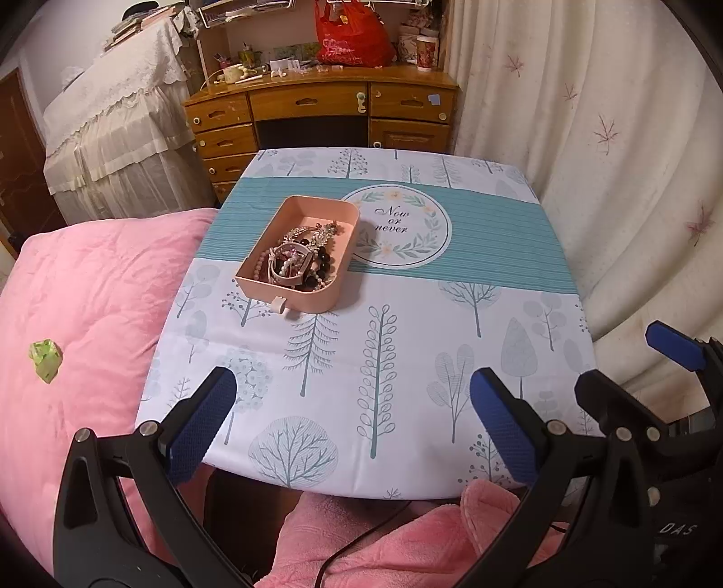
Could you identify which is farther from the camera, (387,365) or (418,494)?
(387,365)

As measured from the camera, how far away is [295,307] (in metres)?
0.370

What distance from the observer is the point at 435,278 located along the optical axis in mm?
405

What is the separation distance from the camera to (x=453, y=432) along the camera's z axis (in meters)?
0.284

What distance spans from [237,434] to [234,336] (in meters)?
0.136

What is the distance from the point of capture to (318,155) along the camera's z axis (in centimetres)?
61.3

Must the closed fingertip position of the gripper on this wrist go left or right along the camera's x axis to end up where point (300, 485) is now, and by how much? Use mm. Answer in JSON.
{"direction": "left", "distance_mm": 63}

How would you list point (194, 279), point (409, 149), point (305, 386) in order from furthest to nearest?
point (409, 149) → point (194, 279) → point (305, 386)

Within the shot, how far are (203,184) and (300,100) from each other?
0.774m

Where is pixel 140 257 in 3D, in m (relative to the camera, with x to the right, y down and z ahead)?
(-0.629, -0.085, 0.635)

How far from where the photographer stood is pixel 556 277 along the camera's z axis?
405mm

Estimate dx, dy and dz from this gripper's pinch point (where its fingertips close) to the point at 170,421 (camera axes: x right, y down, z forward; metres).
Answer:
(-0.060, 0.009, -0.062)

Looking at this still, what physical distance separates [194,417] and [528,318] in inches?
16.80

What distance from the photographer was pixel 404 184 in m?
0.536

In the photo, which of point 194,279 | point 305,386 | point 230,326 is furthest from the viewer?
point 194,279

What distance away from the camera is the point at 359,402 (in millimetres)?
310

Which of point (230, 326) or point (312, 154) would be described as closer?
point (230, 326)

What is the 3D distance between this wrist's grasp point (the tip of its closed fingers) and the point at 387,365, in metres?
0.217

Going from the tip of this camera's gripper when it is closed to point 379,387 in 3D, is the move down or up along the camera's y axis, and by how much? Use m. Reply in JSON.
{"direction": "down", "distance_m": 0.087}

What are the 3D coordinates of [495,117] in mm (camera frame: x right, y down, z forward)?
(417, -506, 648)

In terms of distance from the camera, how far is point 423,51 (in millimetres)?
894

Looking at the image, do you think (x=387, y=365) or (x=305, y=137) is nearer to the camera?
(x=387, y=365)

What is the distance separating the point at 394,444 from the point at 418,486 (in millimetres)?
59

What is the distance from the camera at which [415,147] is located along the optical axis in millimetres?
1105

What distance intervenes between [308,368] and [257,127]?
46.66 inches

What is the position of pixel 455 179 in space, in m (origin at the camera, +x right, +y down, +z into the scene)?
(0.217, -0.233, 0.552)

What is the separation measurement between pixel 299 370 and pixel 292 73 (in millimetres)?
1234
